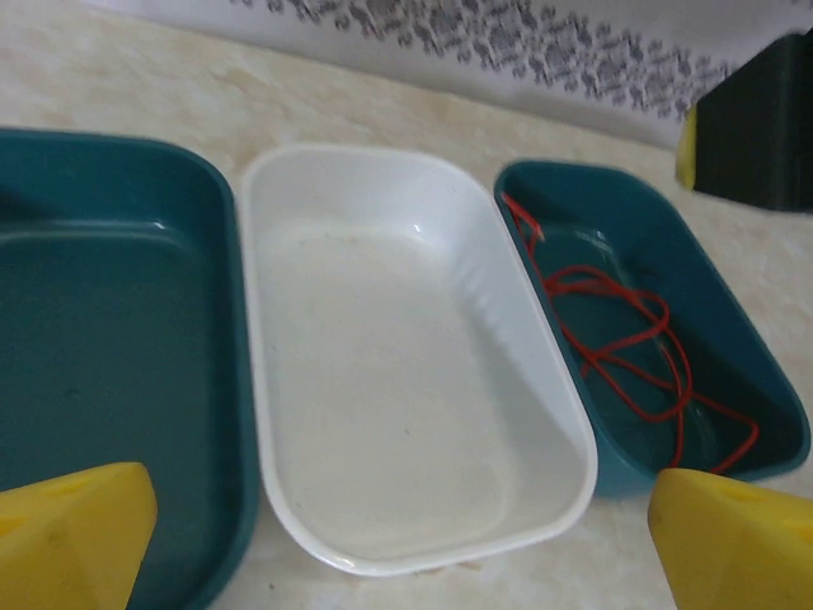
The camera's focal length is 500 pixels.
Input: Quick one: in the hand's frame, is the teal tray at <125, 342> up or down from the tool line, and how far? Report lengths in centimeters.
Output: 6.4 cm down
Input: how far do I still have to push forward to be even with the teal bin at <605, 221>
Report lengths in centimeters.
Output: 34.8 cm
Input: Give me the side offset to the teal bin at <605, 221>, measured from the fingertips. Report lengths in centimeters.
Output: 17.4 cm to the right
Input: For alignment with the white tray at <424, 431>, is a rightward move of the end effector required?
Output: Yes
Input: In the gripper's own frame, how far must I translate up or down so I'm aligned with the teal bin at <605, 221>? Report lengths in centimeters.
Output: 4.8 cm down
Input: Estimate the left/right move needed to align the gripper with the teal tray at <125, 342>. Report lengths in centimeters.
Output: 15.2 cm to the left
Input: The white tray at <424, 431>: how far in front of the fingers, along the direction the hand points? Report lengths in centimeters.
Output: 16.5 cm
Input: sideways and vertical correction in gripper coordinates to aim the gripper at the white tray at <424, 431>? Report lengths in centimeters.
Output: 1.4 cm to the right, 12.2 cm down
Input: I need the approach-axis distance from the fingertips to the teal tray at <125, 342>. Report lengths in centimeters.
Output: 16.6 cm
